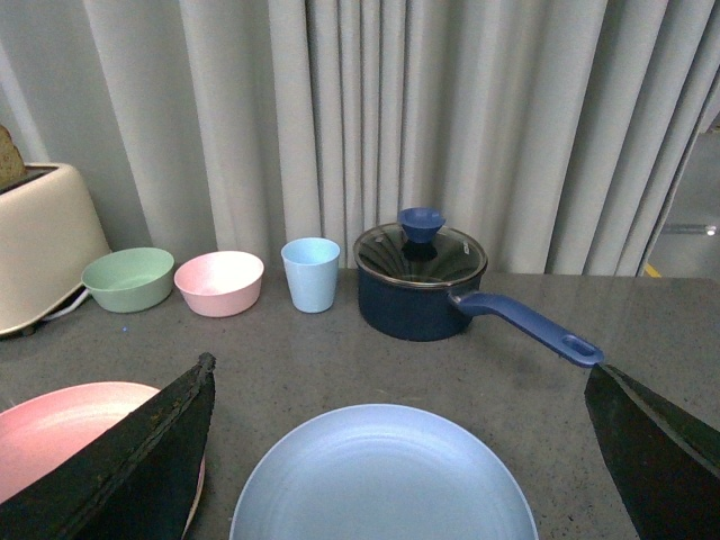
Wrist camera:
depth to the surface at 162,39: 22.4 inches
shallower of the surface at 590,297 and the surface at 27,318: the surface at 27,318
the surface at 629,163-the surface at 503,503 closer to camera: the surface at 503,503
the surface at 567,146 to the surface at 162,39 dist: 21.5 inches
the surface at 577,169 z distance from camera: 24.8 inches
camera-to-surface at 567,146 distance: 23.3 inches
